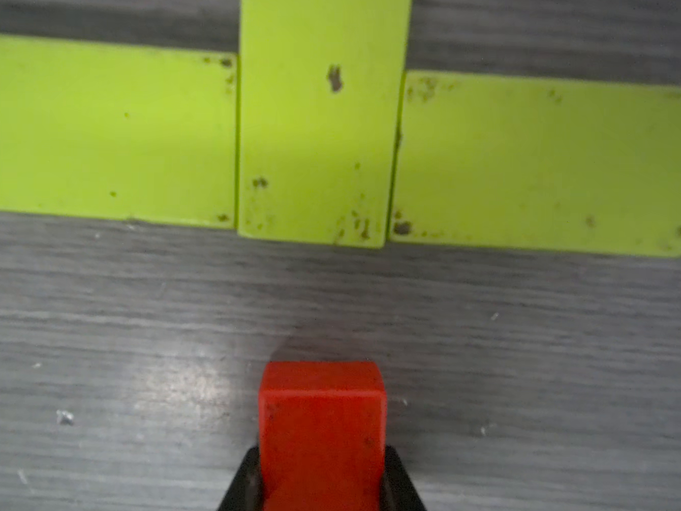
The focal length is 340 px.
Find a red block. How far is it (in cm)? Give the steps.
Pixel: (320, 402)
Endpoints: (260, 466), (383, 466)
Size in the image = 383 - 260 = 123 px
Actual size ≈ 2.8 cm
Depth = focal length × actual size / size in the image = 340 × 2.8 / 123 = 7.7 cm
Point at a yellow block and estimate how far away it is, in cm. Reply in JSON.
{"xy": [83, 129], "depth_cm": 6.5}
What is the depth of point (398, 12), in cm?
6.0
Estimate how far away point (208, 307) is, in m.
0.085
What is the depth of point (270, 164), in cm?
6.7
